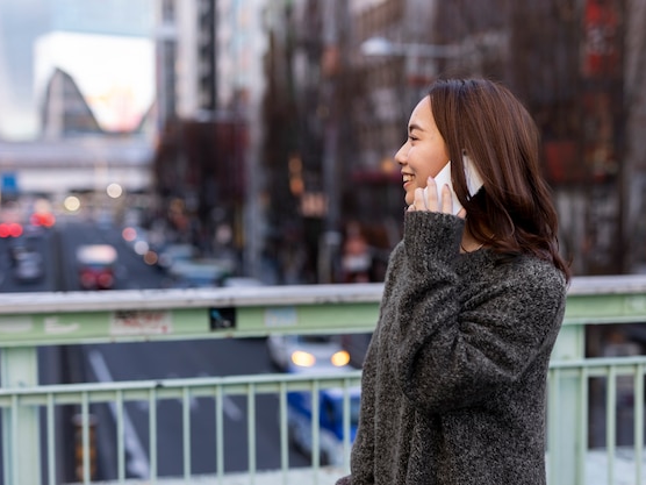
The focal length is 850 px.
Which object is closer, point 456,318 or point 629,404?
point 456,318

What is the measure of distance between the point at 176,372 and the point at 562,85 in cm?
1139

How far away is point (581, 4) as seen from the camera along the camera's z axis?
466 inches

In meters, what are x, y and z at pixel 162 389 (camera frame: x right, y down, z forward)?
(-0.60, 0.54, 3.16)

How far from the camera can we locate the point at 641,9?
1119cm

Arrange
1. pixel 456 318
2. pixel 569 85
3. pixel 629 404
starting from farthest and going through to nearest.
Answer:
pixel 629 404 > pixel 569 85 > pixel 456 318

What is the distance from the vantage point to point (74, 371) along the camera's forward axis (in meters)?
14.3

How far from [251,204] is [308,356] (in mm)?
27380

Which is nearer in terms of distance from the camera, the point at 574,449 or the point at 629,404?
the point at 574,449

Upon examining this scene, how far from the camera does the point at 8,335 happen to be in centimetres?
305

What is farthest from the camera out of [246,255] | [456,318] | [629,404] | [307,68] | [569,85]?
[246,255]

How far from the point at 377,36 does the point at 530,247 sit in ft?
102

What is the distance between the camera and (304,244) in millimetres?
32034

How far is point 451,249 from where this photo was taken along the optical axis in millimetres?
1759

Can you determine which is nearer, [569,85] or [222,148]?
[569,85]

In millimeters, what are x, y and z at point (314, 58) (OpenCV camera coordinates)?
(-283, -5969, 27564)

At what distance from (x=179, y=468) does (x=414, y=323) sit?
10332 mm

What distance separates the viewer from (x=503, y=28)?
45.2 feet

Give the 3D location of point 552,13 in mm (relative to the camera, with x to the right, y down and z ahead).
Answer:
(3194, -3186, 11784)

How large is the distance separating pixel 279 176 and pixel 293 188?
1070 millimetres

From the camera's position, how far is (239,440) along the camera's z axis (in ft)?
46.4

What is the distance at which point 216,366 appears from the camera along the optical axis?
20.4m

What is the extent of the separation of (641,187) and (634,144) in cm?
94
